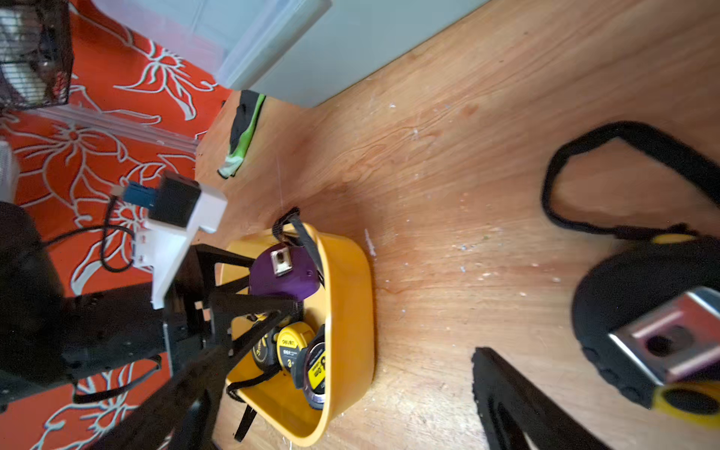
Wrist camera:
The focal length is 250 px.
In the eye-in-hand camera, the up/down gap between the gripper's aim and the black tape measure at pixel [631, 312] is 11 mm up.
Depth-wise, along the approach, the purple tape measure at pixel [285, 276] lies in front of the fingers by 132 mm.
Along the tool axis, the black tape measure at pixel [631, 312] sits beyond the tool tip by 14 mm.
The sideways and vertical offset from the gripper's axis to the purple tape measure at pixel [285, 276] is 67 mm left and 67 mm down.
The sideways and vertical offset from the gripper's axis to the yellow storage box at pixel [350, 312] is 3 mm left and 63 mm down.
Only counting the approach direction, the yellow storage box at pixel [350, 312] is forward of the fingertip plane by 86 mm.
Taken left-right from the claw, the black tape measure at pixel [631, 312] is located 112 mm right.
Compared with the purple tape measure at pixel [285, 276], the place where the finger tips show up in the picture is lower.
